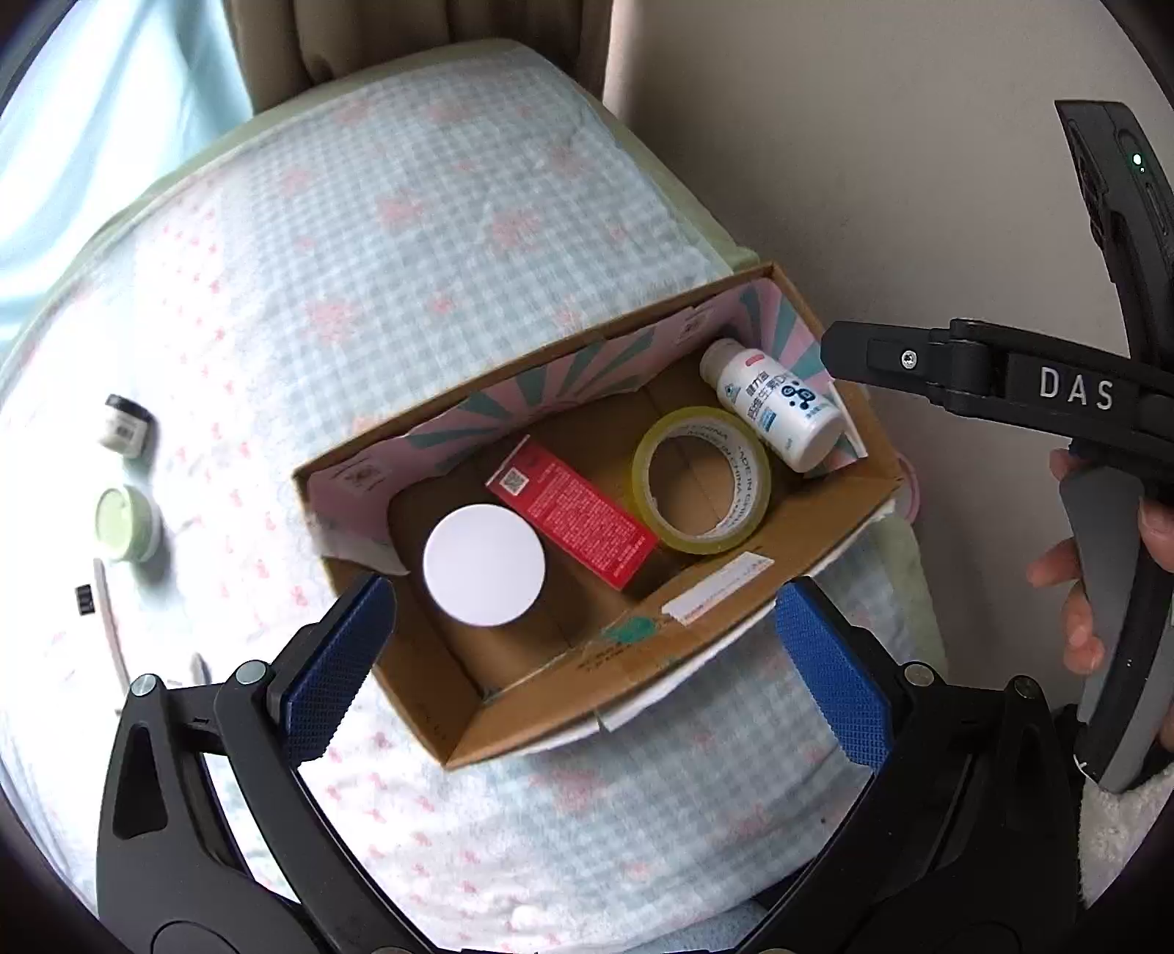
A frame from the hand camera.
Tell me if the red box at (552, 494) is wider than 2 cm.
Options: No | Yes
Yes
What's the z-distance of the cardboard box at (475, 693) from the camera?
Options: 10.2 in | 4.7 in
10.2 in
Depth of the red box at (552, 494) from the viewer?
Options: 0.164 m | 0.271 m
0.271 m
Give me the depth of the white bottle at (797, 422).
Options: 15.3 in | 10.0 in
10.0 in
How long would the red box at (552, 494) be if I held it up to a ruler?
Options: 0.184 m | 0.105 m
0.105 m
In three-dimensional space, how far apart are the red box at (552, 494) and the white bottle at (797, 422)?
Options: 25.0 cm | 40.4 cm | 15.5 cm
15.5 cm
